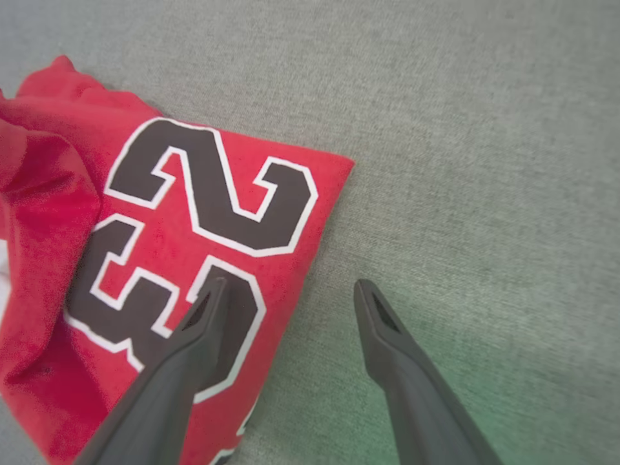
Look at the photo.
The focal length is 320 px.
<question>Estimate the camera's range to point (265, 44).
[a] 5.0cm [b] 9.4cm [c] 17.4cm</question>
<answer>c</answer>
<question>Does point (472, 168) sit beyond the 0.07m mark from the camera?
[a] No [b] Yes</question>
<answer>b</answer>
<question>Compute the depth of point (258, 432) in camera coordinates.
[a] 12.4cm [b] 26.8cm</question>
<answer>a</answer>
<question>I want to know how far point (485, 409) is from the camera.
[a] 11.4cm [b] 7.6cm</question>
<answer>a</answer>
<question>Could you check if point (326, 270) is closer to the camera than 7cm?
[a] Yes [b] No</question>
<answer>b</answer>
